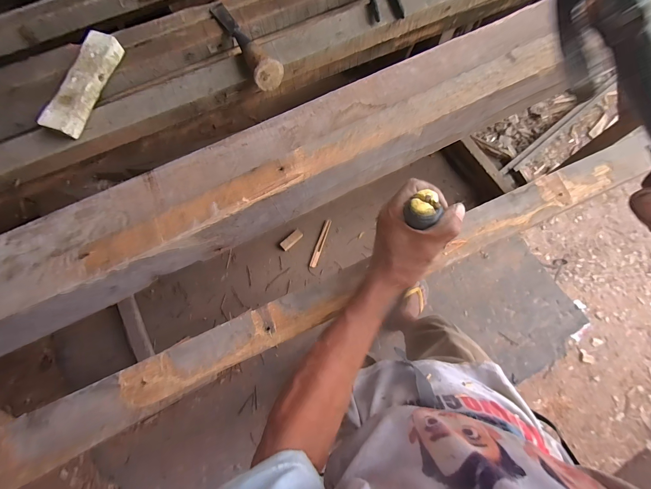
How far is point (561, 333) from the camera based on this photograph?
122.6cm

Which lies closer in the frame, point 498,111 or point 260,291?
point 498,111

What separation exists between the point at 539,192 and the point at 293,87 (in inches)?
18.72

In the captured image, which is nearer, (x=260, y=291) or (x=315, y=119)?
(x=315, y=119)

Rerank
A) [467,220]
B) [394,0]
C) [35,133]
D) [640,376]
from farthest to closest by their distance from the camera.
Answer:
[640,376], [394,0], [35,133], [467,220]

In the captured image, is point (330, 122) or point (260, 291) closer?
point (330, 122)

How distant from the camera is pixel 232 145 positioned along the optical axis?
506 mm

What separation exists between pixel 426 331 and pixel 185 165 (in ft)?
2.329

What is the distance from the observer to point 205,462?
1.117 m

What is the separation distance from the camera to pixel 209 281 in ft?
4.102

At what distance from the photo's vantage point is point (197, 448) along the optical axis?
112.3 centimetres

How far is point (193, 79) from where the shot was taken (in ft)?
1.653

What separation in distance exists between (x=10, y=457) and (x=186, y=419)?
881mm

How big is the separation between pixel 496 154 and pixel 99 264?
155.8cm

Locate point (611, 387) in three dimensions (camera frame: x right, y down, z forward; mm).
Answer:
(1178, 589, 1168)

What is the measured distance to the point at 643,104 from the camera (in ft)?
0.458

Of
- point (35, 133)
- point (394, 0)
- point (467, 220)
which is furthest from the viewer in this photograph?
point (394, 0)

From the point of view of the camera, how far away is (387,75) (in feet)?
1.724

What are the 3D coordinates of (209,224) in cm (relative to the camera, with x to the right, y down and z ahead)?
(-16.7, -2.9, 41.0)

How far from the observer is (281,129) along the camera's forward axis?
0.508 metres

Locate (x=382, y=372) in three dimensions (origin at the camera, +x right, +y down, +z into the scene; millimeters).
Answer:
(103, 233, 515)

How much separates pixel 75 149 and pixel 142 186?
131 mm

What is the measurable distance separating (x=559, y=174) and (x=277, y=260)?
3.387ft
